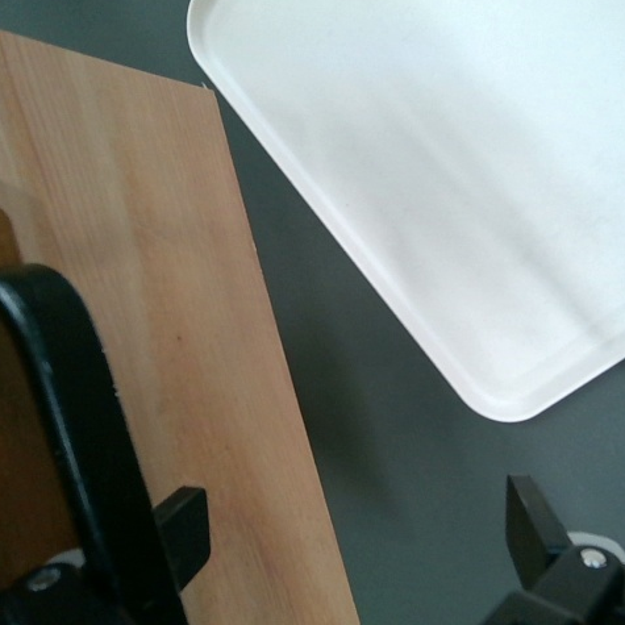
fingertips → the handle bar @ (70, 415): 87 millimetres
